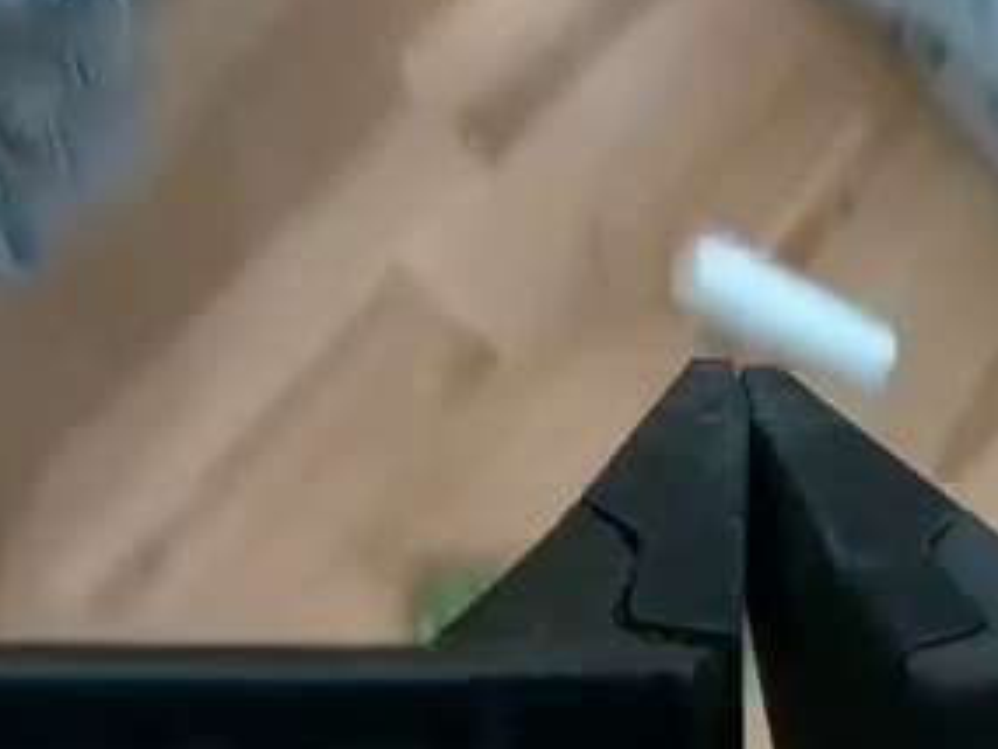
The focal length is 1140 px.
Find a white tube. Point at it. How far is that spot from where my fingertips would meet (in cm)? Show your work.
Where the fingertips would meet: pixel (750, 424), depth ≈ 11.0 cm
White tube: pixel (744, 292), depth ≈ 36.0 cm
Forward = object depth - fingertip depth = 36.0 - 11.0 = 25.0 cm
Right of the fingertips ≈ 2.1 cm
Down from the fingertips ≈ 0.2 cm
Total distance = √(forward² + right² + down²) = √(25.0² + 2.1² + 0.2²) = 25.1 cm
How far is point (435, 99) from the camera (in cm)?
34.7
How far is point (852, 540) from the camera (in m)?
0.071
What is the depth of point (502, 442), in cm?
35.1
